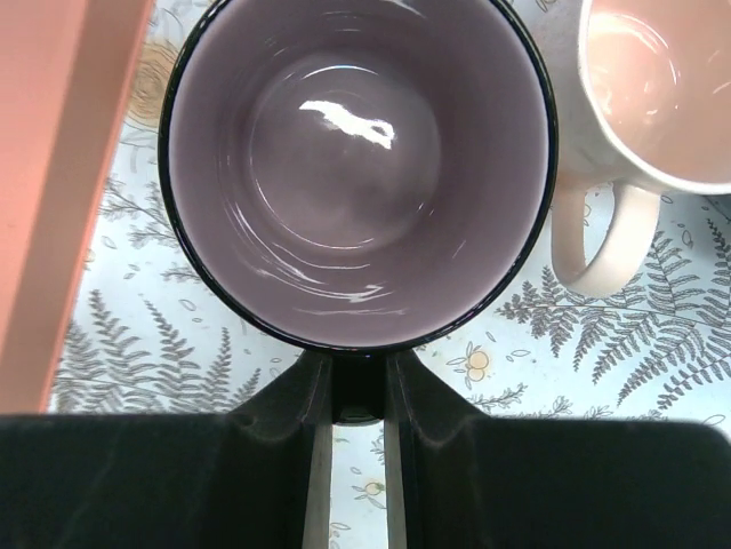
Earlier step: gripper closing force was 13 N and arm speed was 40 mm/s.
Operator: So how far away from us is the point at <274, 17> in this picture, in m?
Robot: 0.110 meters
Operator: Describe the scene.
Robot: A dark gripper is closed around the handle of a dark-rimmed mug with a mauve interior, seen from above. A pale mug with a pinkish interior sits to the right, and a salmon-coloured object is at the left edge. The surface below is white with a fern and flower pattern.
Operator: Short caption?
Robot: Gripper at a mug's handle
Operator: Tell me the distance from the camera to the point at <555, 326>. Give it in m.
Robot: 0.229 meters
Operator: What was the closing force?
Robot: The closing force was 13 N.
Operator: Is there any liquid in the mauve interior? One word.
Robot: No
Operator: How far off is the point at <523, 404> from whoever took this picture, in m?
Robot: 0.237 meters
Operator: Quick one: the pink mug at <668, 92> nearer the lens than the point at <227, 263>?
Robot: No
